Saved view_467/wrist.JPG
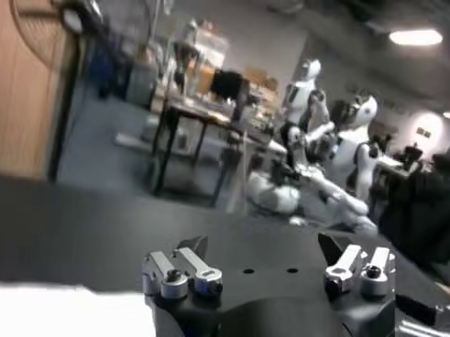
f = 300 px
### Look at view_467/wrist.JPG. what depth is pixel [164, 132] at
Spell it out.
thirteen feet

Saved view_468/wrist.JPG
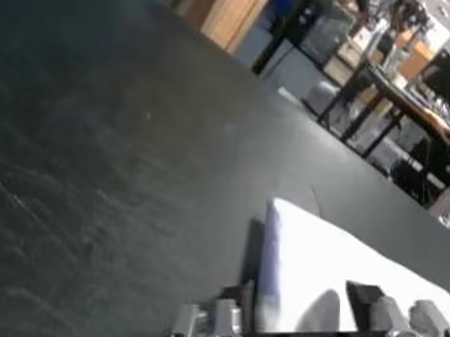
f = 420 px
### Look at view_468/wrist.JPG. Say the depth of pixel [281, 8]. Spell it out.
twenty-one feet

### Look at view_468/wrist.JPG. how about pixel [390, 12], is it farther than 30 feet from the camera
no

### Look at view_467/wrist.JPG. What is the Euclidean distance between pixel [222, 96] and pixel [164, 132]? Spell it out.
three feet

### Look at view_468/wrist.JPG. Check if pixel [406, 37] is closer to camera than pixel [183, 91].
no

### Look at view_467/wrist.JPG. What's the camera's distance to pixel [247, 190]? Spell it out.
ten feet

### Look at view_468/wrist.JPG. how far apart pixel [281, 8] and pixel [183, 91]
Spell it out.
twenty-one feet

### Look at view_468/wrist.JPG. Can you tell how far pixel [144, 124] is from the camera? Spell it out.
one foot

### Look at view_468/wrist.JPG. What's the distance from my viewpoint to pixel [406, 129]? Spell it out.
thirteen feet

